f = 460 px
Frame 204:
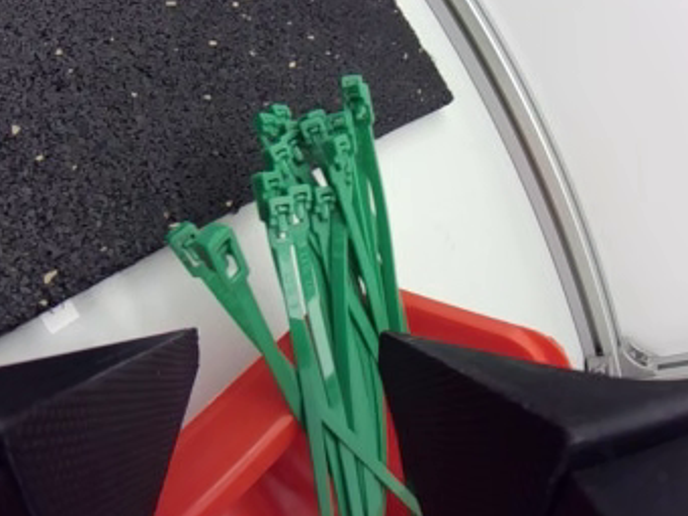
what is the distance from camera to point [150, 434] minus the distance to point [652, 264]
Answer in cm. -32.4cm.
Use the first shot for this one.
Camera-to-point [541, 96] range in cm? 41.4cm.
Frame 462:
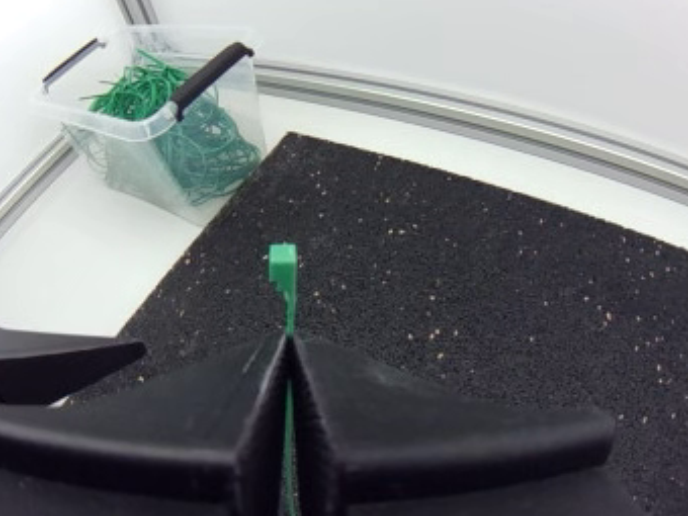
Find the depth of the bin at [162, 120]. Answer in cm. 37.6cm.
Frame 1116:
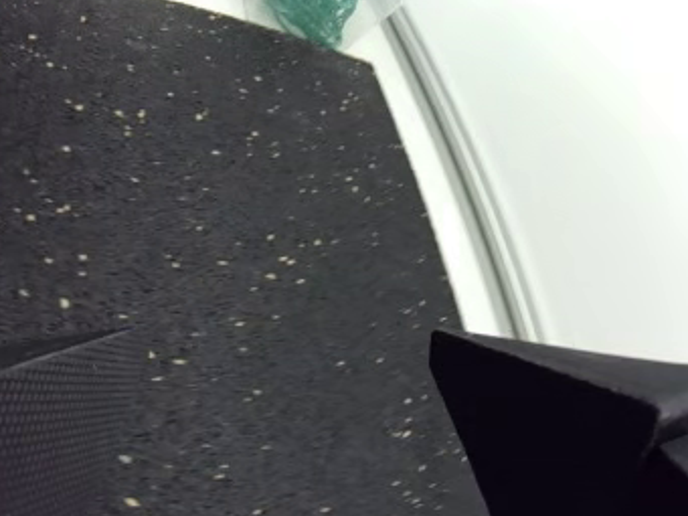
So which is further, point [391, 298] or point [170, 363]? Point [391, 298].
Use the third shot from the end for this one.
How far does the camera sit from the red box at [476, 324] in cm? 15.5cm.
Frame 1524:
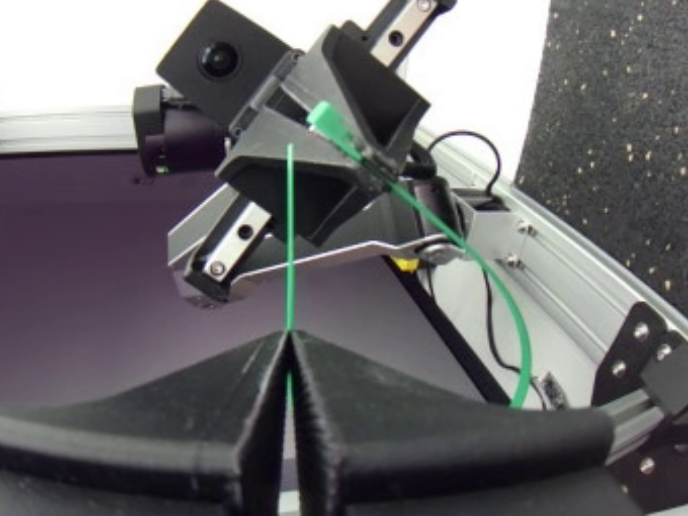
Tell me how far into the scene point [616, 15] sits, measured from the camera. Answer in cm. 32.3cm.
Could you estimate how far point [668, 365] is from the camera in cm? 26.0cm.
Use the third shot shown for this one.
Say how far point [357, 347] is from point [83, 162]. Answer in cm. 24.4cm.
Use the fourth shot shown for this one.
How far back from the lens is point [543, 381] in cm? 47.4cm.
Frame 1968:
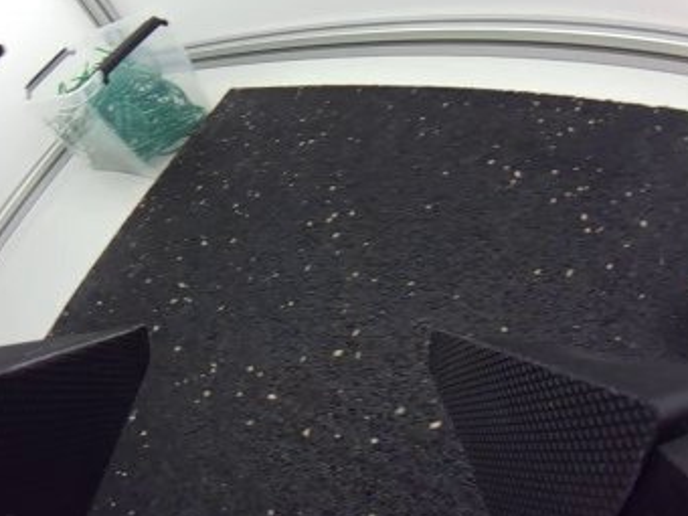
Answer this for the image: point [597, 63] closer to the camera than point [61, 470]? Nope.
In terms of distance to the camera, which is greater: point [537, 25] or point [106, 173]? Point [106, 173].
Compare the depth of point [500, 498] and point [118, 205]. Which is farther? Point [118, 205].
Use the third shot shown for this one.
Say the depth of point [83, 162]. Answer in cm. 27.3cm.
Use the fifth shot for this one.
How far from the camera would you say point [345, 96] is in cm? 51.4cm.
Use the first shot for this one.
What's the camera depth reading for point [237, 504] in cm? 18.7cm.
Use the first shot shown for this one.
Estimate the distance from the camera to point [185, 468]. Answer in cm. 12.2cm.
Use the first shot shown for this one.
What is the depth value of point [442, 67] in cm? 37.4cm.
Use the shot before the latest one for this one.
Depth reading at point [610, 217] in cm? 37.2cm.
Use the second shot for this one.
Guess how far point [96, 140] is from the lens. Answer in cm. 47.4cm.
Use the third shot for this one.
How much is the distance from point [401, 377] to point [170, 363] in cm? 19.0cm.
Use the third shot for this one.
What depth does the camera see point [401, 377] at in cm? 37.1cm.
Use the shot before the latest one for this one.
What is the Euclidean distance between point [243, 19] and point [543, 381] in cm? 47.0cm.
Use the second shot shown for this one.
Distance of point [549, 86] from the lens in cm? 49.0cm.
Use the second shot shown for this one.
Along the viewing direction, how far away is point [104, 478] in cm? 3.6cm.
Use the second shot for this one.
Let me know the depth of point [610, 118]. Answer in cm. 47.7cm.
